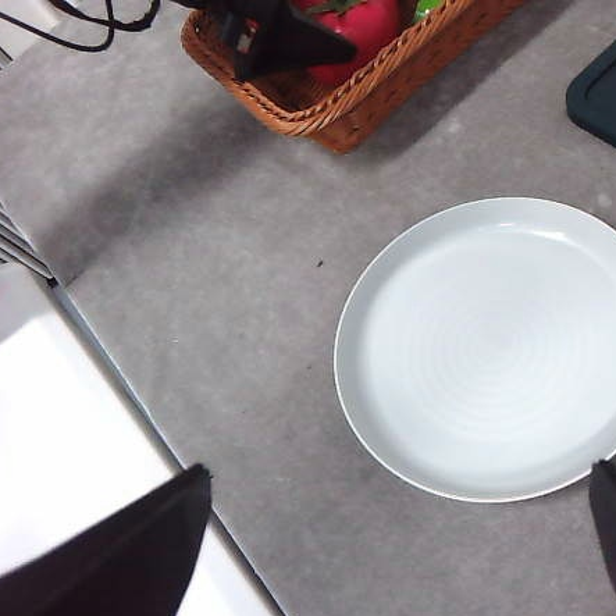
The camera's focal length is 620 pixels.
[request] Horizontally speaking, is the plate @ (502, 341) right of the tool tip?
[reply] Yep
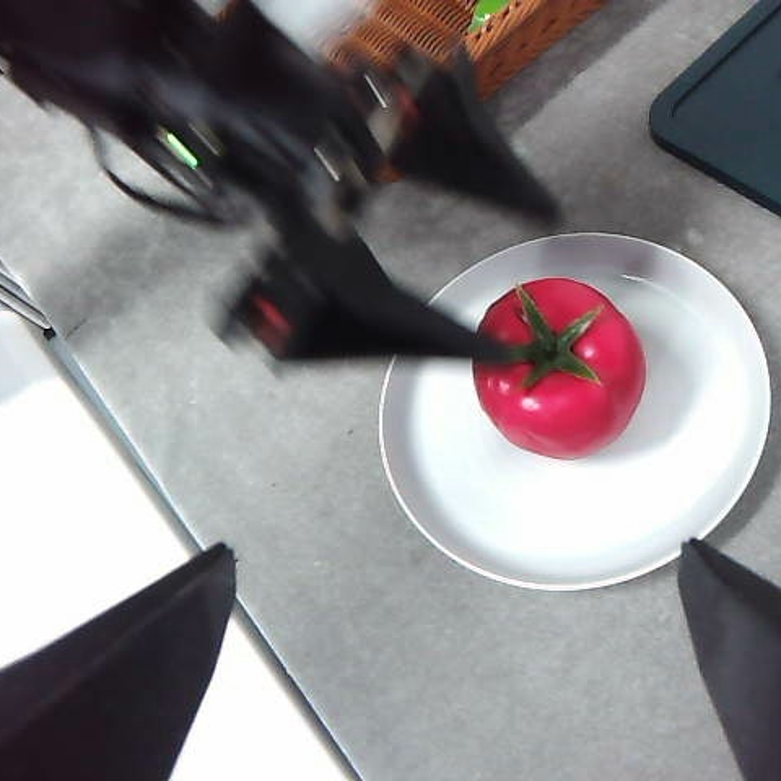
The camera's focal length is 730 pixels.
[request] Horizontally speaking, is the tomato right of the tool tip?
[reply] Yep
